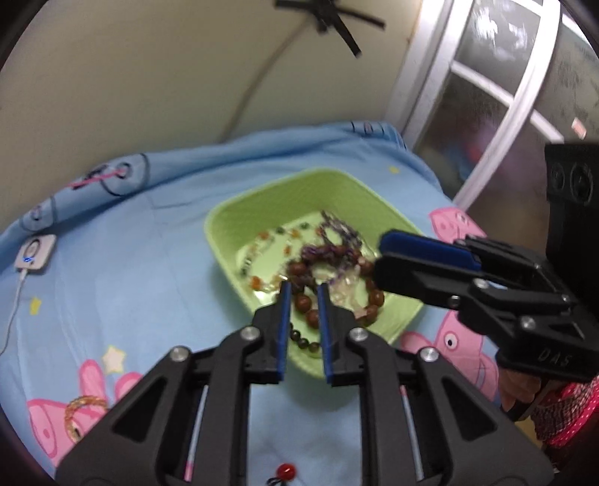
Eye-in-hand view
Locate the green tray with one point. (261, 209)
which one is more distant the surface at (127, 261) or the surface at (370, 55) The surface at (370, 55), by depth.
